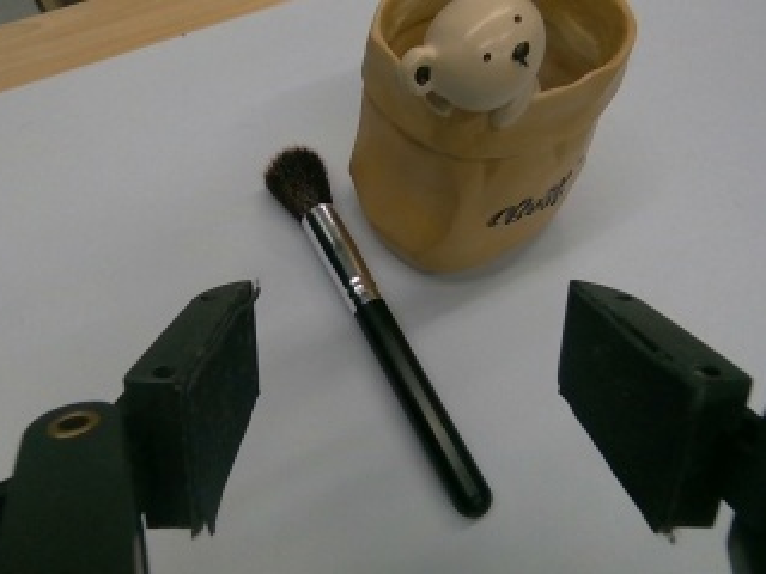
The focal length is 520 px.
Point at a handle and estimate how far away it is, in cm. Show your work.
Position in the image: (451, 455)
Opposite edges: (368, 301), (480, 513)
Apparent size = √((480 - 368)² + (513 - 301)²) = 240 px
Physical size ≈ 7.4 cm
Distance from the camera = focal length × physical size / apparent size = 520 × 7.4 / 240 = 16.0 cm
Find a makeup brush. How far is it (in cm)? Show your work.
Position in the image: (295, 173)
Opposite edges: (282, 152), (470, 515)
Apparent size = √((470 - 282)² + (515 - 152)²) = 409 px
Physical size ≈ 14.4 cm
Distance from the camera = focal length × physical size / apparent size = 520 × 14.4 / 409 = 18.3 cm
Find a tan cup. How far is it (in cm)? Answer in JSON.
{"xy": [463, 182], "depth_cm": 15.2}
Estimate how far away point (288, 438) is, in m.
0.167
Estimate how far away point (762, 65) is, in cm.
25.0
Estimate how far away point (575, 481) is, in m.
0.158
